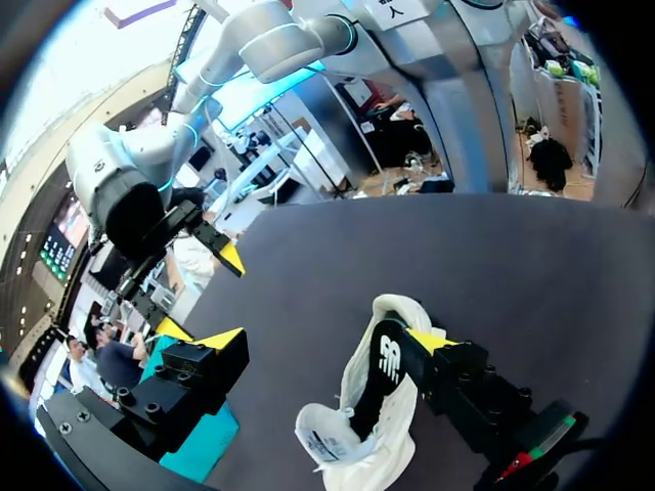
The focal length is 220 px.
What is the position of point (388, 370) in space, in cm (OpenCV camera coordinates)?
(7.3, 13.8, 21.5)

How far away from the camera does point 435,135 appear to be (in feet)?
2.037

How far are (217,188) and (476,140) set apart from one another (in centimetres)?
524.4

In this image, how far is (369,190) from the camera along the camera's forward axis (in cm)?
200.5

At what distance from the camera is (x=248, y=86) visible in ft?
3.320

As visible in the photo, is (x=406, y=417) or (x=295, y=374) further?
(x=295, y=374)

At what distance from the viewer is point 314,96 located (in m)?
1.529

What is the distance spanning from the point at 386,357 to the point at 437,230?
267 mm

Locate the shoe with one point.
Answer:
(358, 435)

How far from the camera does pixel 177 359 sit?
60 millimetres

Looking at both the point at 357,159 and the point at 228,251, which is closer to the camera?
the point at 228,251

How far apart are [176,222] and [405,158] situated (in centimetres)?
217.3

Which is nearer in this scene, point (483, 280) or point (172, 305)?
point (483, 280)

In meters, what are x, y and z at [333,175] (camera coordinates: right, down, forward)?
(0.076, -0.742, 2.043)

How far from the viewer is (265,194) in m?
3.082

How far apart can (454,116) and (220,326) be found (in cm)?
95.4

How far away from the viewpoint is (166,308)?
185.2cm

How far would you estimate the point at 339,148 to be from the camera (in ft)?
6.136
